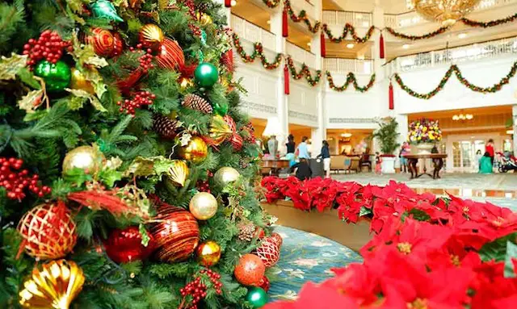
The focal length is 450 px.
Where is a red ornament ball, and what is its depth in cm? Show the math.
Location: (48, 231)
Endpoints: (22, 243), (73, 221)
Size in the image = sqrt((73 - 22)^2 + (243 - 221)^2) = 56 px
True size: about 13.3 cm
Depth = focal length * true size / size in the image = 450 * 13.3 / 56 = 106.9 cm
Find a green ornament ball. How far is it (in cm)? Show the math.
Location: (54, 74)
Endpoints: (35, 66), (69, 82)
Size in the image = sqrt((69 - 35)^2 + (82 - 66)^2) = 38 px
True size: about 9.6 cm
Depth = focal length * true size / size in the image = 450 * 9.6 / 38 = 113.7 cm
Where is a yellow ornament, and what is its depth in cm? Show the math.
Location: (84, 160)
Endpoints: (63, 161), (104, 157)
Size in the image = sqrt((104 - 63)^2 + (161 - 157)^2) = 41 px
True size: about 10.5 cm
Depth = focal length * true size / size in the image = 450 * 10.5 / 41 = 115.2 cm
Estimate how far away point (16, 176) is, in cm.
106.9
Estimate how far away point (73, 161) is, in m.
1.130
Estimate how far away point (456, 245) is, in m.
1.016
